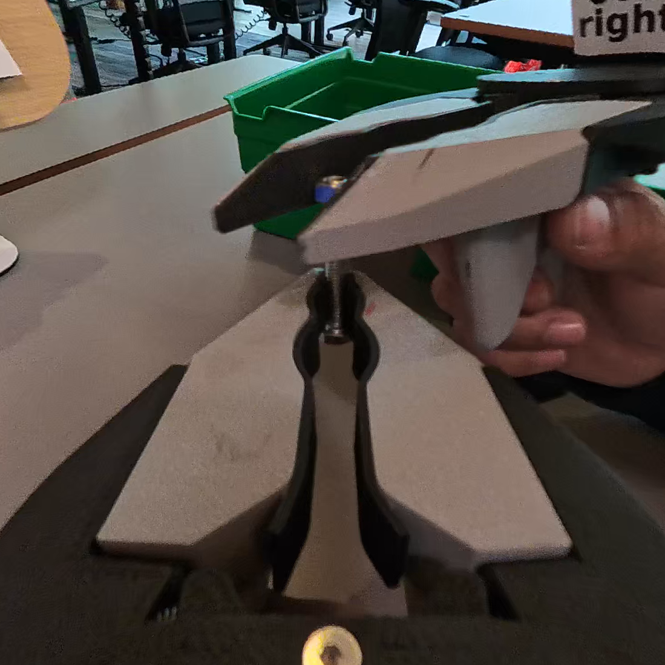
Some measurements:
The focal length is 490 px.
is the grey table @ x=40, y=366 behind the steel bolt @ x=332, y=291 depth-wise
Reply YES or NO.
YES

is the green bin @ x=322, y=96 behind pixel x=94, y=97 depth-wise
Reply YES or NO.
NO

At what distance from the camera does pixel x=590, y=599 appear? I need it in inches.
2.3 inches

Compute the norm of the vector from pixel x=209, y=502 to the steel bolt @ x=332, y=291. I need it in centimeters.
6.8 centimeters

